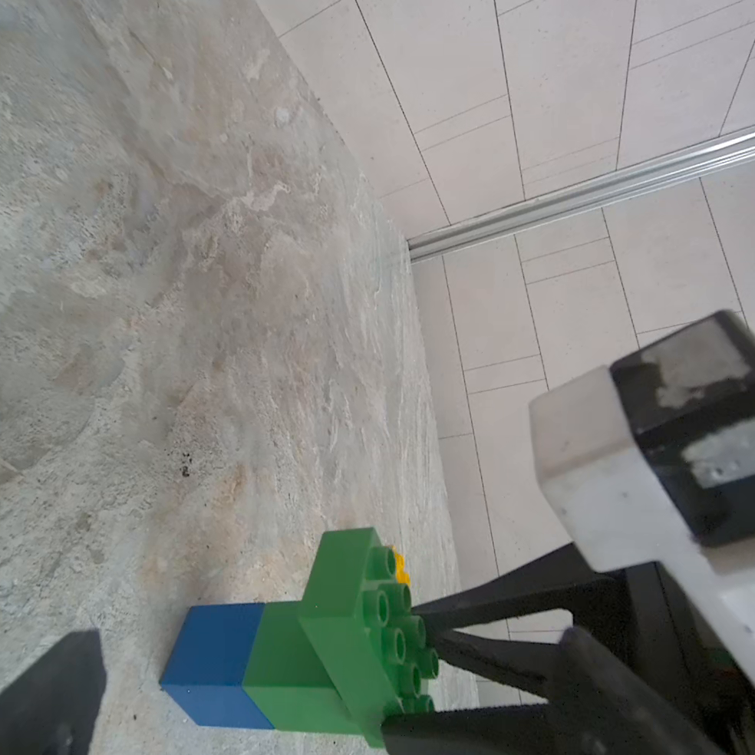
To bring the tool in line with the small blue plastic brick @ (215, 640), nudge it left.
Projected onto the approach axis, the distance from the fingertips to the small green brick @ (364, 630) comes to three centimetres.
Centering the tool tip on the small green brick @ (364, 630) calls for a sideways translation of one centimetre right.
Along where the gripper points, the separation between its tips and the small blue plastic brick @ (215, 640) is seven centimetres.
